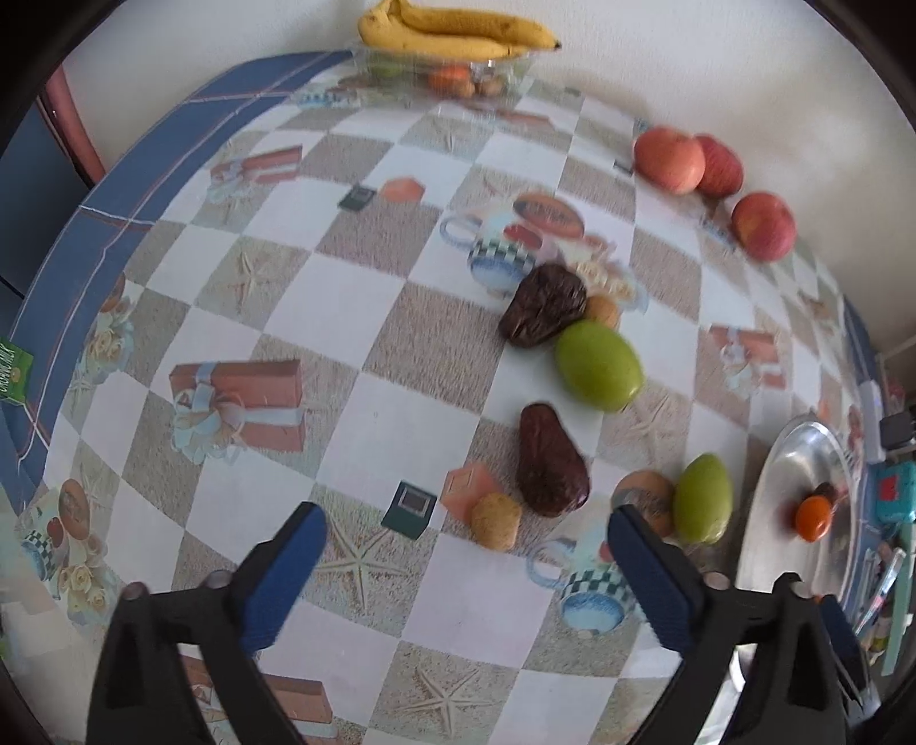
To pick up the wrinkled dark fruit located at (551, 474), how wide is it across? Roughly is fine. 3 cm
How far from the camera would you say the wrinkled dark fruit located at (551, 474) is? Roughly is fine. 15 cm
